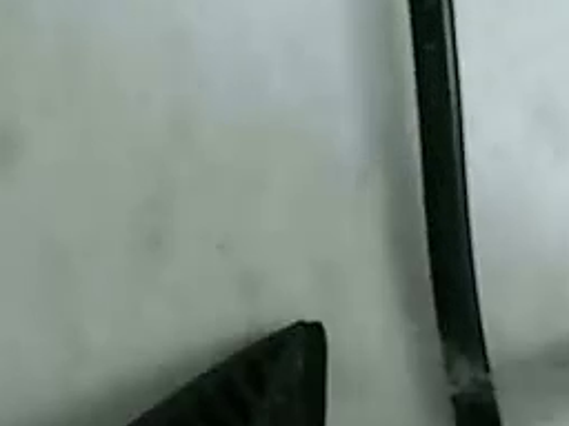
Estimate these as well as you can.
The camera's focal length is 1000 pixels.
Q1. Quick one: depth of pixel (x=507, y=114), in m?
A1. 0.13

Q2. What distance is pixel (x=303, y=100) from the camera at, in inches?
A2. 5

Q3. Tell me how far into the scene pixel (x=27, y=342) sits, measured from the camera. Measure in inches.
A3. 5

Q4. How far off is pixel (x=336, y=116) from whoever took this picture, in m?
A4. 0.13

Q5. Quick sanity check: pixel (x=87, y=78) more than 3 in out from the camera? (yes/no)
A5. yes

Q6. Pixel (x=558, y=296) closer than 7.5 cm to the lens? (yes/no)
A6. no

